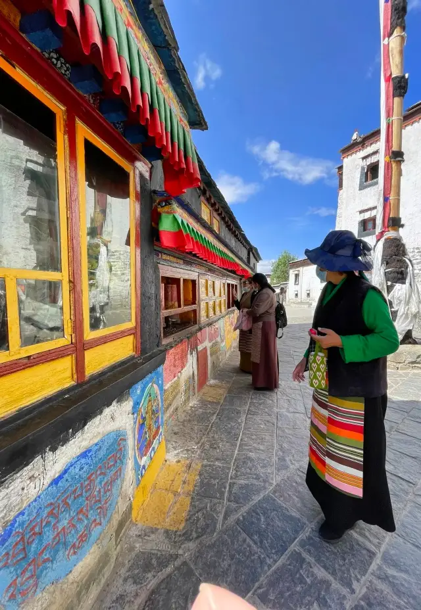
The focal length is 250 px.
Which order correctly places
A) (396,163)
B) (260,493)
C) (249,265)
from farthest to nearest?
(249,265) > (396,163) > (260,493)

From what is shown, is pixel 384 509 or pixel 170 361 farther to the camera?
pixel 170 361

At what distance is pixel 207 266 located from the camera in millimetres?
5180

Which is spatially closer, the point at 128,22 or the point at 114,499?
the point at 128,22

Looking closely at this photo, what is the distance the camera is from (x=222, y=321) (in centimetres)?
678

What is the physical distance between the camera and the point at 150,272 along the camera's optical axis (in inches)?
102

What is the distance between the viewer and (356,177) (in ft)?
58.3

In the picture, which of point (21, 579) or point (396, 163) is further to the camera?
point (396, 163)

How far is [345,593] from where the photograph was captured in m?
1.49

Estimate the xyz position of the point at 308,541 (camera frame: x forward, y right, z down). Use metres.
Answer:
(1.81, 0.70, 1.70)

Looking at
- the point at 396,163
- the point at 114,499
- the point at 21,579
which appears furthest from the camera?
the point at 396,163

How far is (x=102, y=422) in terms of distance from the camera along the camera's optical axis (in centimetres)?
159

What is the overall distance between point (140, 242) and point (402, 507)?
10.5 ft

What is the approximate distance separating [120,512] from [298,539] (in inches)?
50.9

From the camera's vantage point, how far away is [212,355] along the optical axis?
5.56 metres

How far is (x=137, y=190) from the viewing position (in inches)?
88.5

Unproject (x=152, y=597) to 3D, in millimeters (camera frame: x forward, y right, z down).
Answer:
(1472, -340, 1710)

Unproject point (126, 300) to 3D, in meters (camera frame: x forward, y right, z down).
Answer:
(2.14, -0.71, -0.04)

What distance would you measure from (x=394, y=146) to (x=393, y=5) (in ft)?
11.2

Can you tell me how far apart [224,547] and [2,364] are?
187 cm

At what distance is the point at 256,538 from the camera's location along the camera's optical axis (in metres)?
1.83

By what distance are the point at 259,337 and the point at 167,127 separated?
359 centimetres

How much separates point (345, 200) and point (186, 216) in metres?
19.6
